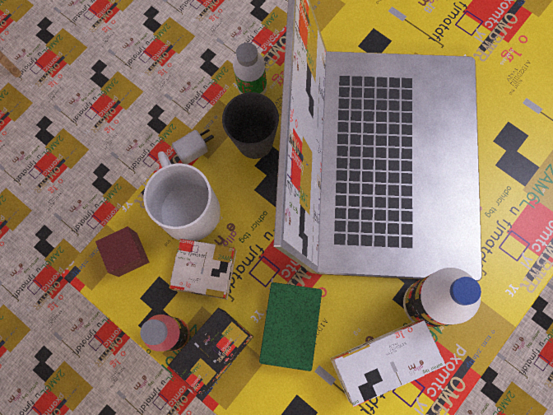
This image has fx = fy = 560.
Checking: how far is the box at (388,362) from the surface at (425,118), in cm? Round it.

Roughly 37 centimetres.

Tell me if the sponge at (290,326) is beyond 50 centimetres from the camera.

Yes.

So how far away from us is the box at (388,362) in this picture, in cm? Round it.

Roughly 69 centimetres.

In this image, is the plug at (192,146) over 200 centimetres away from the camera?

No.

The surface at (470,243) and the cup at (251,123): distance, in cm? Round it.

Roughly 36 centimetres.

